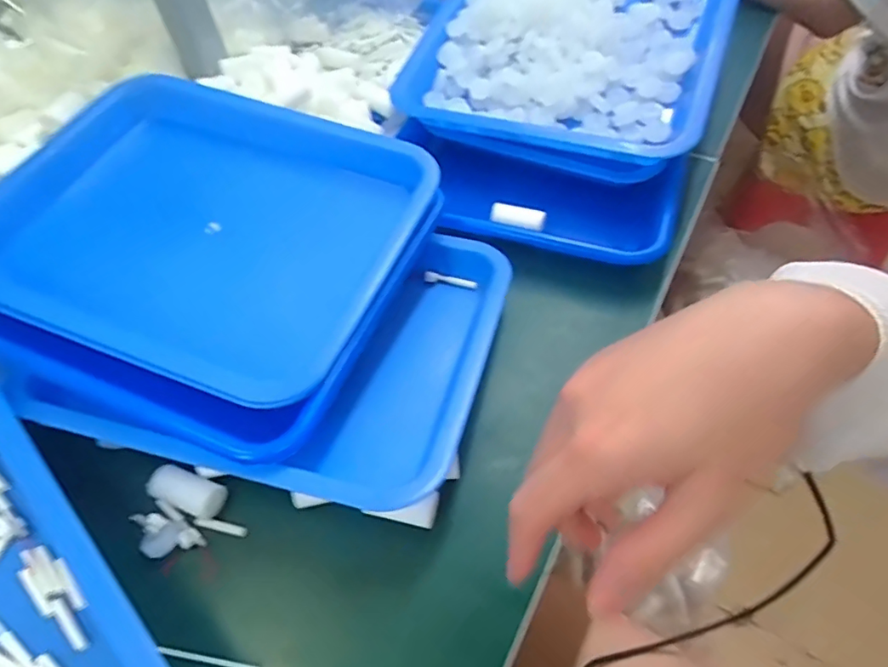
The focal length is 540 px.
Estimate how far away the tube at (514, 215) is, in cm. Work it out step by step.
Edges: (490, 211), (545, 222)
Actual size ≈ 4.5 cm
Size in the image = √((545 − 490)² + (222 − 211)²) = 56 px
Depth = focal length × actual size / size in the image = 540 × 4.5 / 56 = 43.4 cm
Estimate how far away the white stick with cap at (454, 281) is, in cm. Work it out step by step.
Edges: (423, 276), (478, 284)
Actual size ≈ 4.3 cm
Size in the image = √((478 − 423)² + (284 − 276)²) = 56 px
Depth = focal length × actual size / size in the image = 540 × 4.3 / 56 = 41.5 cm
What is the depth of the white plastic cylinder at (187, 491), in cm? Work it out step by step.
Edges: (150, 476), (222, 507)
Actual size ≈ 4.7 cm
Size in the image = √((222 − 150)² + (507 − 476)²) = 78 px
Depth = focal length × actual size / size in the image = 540 × 4.7 / 78 = 32.5 cm
